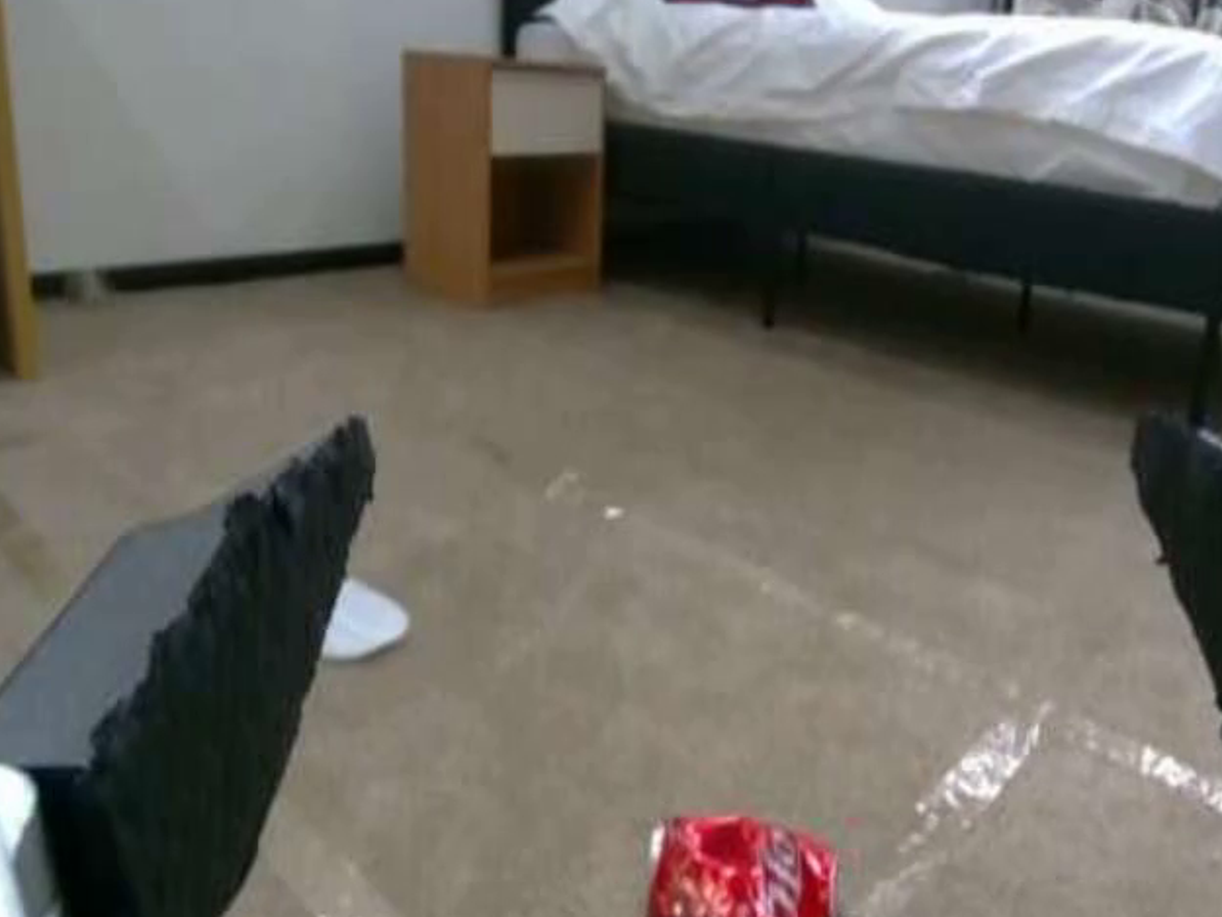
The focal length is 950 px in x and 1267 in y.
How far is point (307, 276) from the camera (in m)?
2.442
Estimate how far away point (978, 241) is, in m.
1.977
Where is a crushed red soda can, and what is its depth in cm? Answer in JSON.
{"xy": [741, 884], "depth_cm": 66.9}
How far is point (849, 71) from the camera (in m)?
2.103
